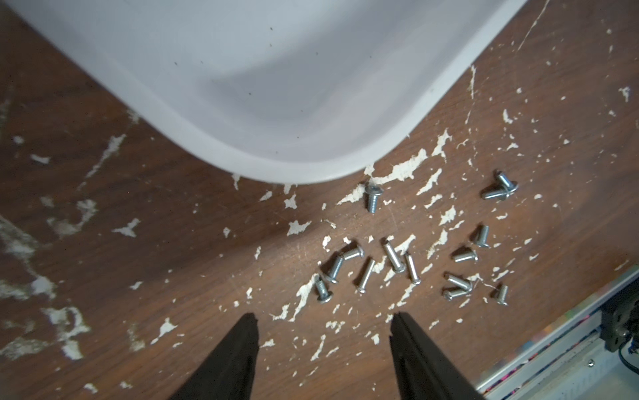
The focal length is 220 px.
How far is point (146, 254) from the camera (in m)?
0.11
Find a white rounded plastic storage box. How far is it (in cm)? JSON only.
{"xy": [287, 89], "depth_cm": 11.4}
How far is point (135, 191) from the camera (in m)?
0.11
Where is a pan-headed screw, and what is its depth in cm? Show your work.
Pixel: (469, 254)
Endpoints: (452, 256), (476, 254)
Size in the image = √((476 − 452)² + (256 − 254)²) = 24 px
Real size ≈ 1.7 cm
Depth = focal length × real size ÷ size in the image = 220 × 1.7 ÷ 24 = 15.6 cm
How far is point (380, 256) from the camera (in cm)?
15.6
